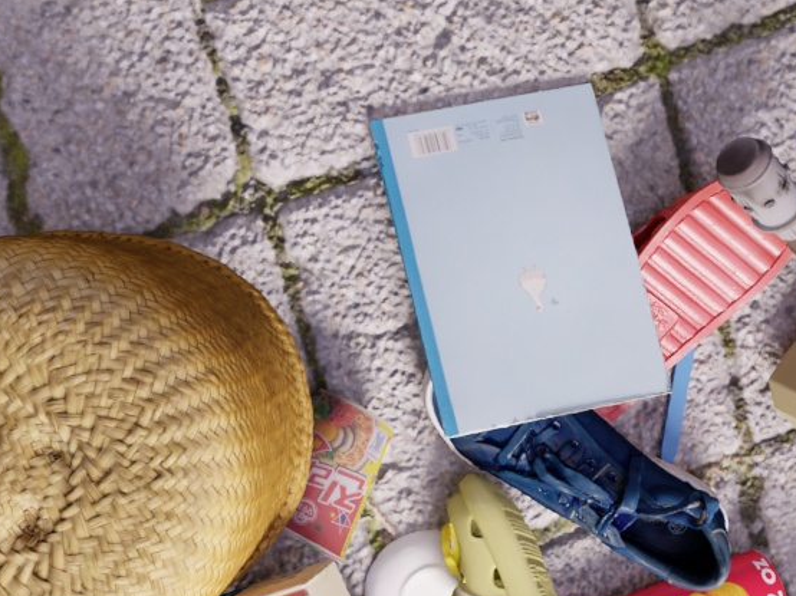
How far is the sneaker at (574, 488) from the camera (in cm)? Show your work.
Edge pixels: (463, 435), (717, 587)
True size across the line of sight ≈ 23.0 cm
Size in pixels = √((717 − 463)² + (587 − 435)²) = 296 px
Focal length ≈ 1320 px
Distance = focal length × true size ÷ size in pixels = 1320 × 23.0 ÷ 296 = 102.6 cm
